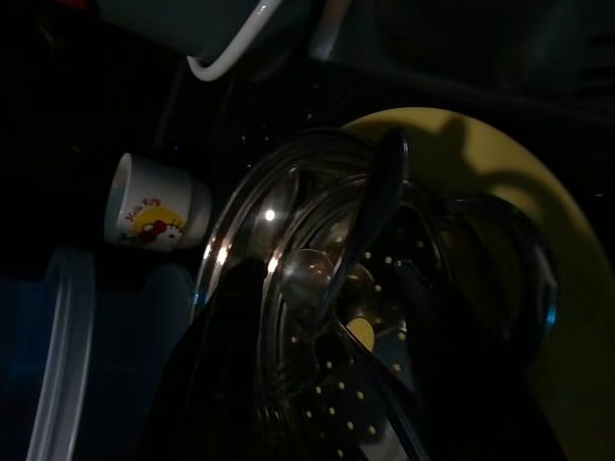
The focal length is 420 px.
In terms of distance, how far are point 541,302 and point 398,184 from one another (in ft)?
0.145

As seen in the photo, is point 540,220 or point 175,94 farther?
point 175,94

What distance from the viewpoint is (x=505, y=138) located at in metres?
0.146

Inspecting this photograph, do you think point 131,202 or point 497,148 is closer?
point 497,148

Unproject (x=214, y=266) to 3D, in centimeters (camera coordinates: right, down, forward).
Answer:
(-5.4, 2.1, 23.8)

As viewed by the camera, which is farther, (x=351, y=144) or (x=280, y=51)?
(x=280, y=51)

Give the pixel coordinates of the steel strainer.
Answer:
(381,319)

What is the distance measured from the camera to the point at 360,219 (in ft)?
0.387

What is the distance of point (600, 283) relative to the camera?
11.6cm

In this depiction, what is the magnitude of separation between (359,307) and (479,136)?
0.082 metres

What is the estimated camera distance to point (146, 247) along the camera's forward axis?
1.233 feet

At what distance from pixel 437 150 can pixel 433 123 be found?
0.039 ft

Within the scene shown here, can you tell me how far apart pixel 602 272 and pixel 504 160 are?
4.9 cm

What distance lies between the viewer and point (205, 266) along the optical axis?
0.840 feet

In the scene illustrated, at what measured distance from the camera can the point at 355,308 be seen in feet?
0.573

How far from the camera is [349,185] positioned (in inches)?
7.08

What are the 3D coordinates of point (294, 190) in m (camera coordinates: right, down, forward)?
(-0.007, -0.020, 0.208)

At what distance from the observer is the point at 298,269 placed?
19.4 cm
